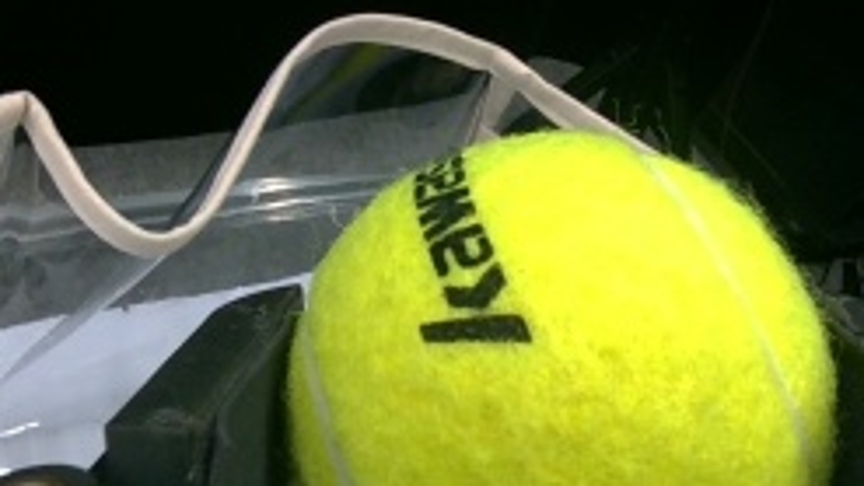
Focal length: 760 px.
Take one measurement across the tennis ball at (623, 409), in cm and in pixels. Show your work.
True size ~ 5.8 cm
Opposite edges: (288, 409), (830, 409)
Apparent size = 830 - 288 = 542 px
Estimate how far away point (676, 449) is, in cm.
6.9
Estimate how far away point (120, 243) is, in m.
0.208
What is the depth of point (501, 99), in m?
0.279
